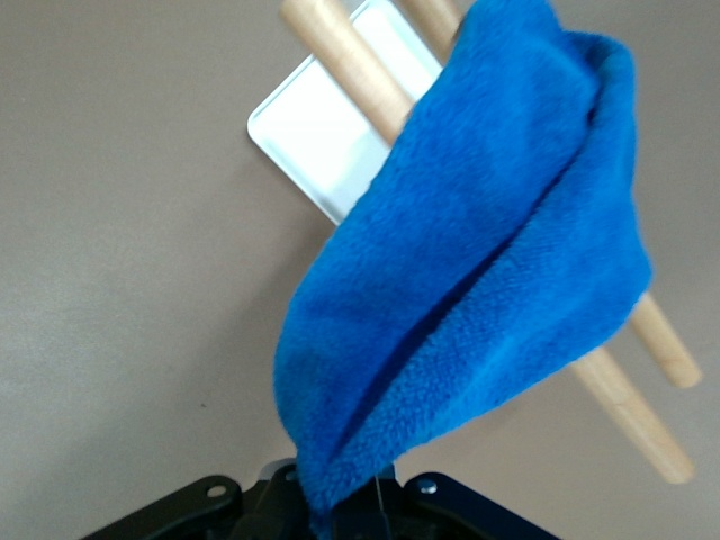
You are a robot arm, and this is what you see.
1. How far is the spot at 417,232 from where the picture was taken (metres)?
0.117 metres
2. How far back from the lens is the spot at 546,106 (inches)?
4.9 inches
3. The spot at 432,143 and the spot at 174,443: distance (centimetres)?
25.6 centimetres
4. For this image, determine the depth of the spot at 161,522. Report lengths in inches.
3.8 inches
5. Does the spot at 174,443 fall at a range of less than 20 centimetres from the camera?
no
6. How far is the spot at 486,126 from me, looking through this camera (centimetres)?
11.7 centimetres
